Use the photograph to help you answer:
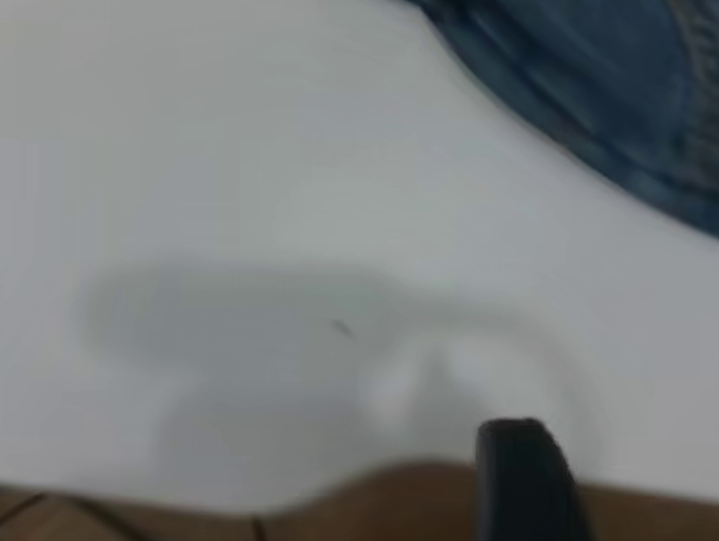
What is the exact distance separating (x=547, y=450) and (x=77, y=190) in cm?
24.4

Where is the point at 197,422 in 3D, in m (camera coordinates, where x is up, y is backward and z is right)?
(-0.044, -0.330, -0.047)

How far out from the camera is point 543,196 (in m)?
0.35

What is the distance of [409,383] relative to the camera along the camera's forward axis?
1.110 ft

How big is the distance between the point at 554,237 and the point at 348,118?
7.3cm

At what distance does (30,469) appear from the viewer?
0.32 meters

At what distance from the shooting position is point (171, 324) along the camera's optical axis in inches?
13.10

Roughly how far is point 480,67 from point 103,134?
116mm

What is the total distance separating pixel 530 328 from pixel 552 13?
0.306 ft

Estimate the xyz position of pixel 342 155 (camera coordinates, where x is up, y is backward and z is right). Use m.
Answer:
(0.035, -0.345, -0.005)

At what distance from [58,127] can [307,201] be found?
78 millimetres

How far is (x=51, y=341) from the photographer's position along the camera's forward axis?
12.93 inches

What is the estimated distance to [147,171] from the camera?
33.8 centimetres

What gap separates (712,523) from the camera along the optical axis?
0.35 m

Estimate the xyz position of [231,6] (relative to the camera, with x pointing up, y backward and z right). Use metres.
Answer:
(0.082, -0.348, -0.039)

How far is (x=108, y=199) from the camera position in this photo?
0.34 meters

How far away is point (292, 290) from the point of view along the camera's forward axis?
0.34 m

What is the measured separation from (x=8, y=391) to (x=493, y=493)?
0.801 feet
